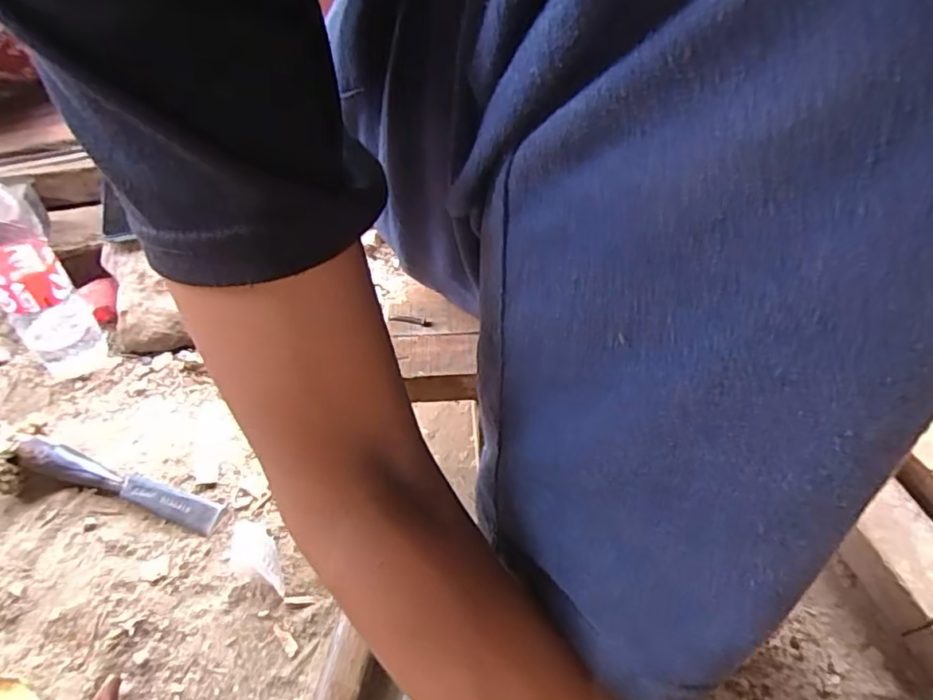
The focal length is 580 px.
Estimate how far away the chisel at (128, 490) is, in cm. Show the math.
Edges: (11, 446), (218, 523)
True size ≈ 18.6 cm
Apparent size = sqrt((218 - 11)^2 + (523 - 446)^2) = 221 px
Depth = focal length * true size / apparent size = 580 * 18.6 / 221 = 48.8 cm
